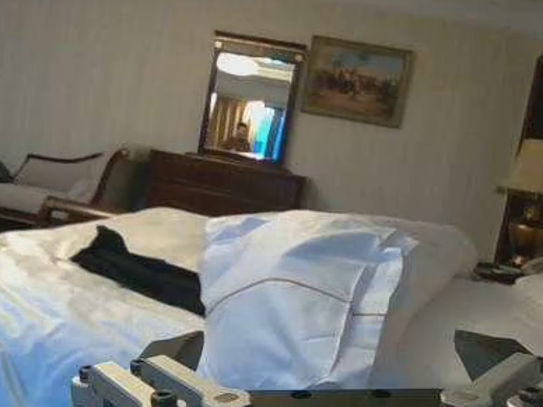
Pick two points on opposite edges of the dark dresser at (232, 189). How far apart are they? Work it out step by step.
Physical size ≈ 110.0 cm
Edges: (151, 176), (301, 200)
Apparent size = sqrt((301 - 151)^2 + (200 - 176)^2) = 152 px
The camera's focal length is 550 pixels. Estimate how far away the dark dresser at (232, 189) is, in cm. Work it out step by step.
Depth = focal length * physical size / apparent size = 550 * 110.0 / 152 = 398.0 cm
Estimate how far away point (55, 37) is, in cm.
446.7
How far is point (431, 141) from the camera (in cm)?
430.2
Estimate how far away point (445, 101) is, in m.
4.276
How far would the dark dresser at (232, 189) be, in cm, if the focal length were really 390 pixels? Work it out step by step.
Depth = focal length * physical size / apparent size = 390 * 110.0 / 152 = 282.2 cm
